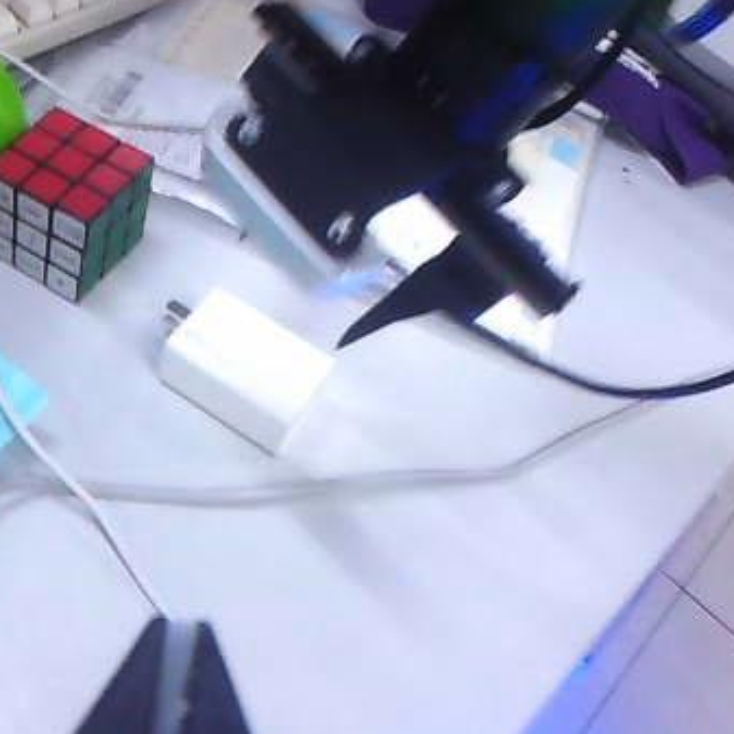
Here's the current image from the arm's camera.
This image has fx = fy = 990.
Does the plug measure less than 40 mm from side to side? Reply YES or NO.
NO

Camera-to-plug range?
About 445 mm

